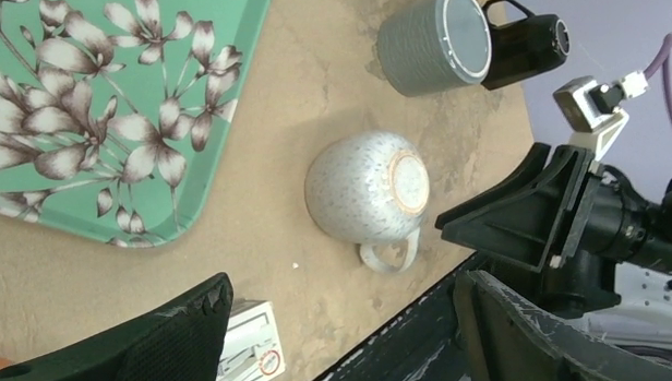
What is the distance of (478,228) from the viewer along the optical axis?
0.369 m

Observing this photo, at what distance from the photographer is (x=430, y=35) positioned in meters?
0.445

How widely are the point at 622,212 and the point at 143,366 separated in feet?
1.208

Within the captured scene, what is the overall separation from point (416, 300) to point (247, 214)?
22.8 centimetres

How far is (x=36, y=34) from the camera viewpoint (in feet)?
0.932

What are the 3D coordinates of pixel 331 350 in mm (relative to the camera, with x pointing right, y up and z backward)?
(-4, -142, -413)

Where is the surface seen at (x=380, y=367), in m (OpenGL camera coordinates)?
(0.043, -0.171, -0.448)

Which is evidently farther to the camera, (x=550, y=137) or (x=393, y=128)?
(x=550, y=137)

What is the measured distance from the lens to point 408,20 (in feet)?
1.538

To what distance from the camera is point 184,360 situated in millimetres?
113

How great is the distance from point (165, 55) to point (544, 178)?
0.290m

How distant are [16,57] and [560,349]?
31.0 cm

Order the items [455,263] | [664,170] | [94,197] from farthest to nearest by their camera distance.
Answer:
[664,170] > [455,263] > [94,197]

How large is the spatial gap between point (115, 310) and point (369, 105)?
0.974 feet

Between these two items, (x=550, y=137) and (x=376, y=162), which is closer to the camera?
(x=376, y=162)

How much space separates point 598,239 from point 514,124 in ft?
1.261

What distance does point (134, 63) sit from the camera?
32.1 centimetres

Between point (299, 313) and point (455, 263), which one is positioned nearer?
point (299, 313)

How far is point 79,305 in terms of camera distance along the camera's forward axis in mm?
287

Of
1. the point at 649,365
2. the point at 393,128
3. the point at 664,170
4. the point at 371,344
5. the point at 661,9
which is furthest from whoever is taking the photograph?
the point at 664,170

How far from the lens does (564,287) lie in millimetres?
487

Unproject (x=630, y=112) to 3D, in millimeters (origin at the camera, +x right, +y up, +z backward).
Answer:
(450, 119, -678)

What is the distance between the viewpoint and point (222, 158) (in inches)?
14.23
